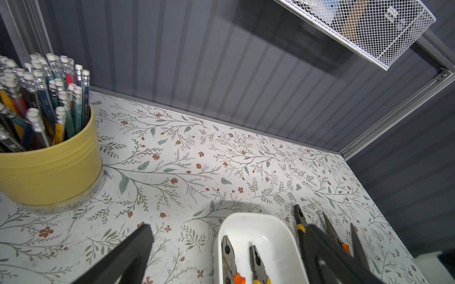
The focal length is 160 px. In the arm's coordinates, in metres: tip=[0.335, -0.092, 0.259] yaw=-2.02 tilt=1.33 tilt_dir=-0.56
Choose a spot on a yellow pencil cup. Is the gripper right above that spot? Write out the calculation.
Yellow pencil cup: at (51, 179)
Where the gripper would land: below the image
Gap right in the image ≈ -0.174 m
Gap up in the image ≈ 0.080 m
Image right, in the arm's axes = (cos(yaw), sin(yaw)) = (cos(-2.02), sin(-2.02)) = (-0.434, -0.901)
Image up, in the arm's axes = (-sin(yaw), cos(yaw)) = (0.901, -0.434)
Move = gap right × image right + gap up × image up = -0.174 × (-0.434, -0.901) + 0.080 × (0.901, -0.434) = (0.148, 0.122) m
New position = tip + move = (0.335, -0.092) + (0.148, 0.122) = (0.483, 0.030) m
Distance to move = √(0.148² + 0.122²) = 0.192 m
Lined up (within 0.02 m)? 0.192 ≥ 0.02, so no
